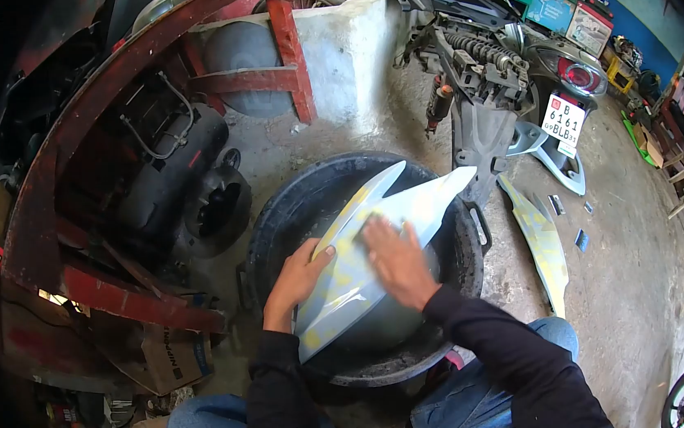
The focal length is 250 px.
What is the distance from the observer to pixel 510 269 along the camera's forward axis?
65.2 cm

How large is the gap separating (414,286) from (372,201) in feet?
0.57

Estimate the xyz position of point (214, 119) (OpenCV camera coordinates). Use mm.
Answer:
(-437, -328, 740)

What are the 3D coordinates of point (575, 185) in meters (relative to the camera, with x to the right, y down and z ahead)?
(0.929, -0.142, 0.679)

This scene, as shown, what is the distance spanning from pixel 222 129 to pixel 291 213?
490mm

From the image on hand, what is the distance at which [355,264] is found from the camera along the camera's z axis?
1.333 ft

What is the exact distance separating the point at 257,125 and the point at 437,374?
1.12 meters

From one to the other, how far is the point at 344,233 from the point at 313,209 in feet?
0.65

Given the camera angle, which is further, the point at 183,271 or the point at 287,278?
the point at 183,271

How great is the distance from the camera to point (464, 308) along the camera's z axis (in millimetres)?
300

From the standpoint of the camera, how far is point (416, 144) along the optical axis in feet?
2.93

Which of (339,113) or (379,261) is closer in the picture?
(379,261)

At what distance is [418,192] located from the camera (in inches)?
18.45

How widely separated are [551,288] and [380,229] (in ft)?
1.99

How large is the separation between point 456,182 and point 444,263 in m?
0.19

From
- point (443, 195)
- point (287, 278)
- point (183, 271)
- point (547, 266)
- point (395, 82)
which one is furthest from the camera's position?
point (395, 82)

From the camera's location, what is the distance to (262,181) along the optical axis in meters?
0.88

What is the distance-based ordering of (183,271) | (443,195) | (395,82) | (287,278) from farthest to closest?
(395,82), (183,271), (443,195), (287,278)

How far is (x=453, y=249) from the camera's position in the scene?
0.51 metres

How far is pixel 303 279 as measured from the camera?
357mm

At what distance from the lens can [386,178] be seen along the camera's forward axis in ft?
1.58

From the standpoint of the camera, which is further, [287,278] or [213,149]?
[213,149]

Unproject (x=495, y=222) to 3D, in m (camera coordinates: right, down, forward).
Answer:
(0.506, 0.021, 0.725)
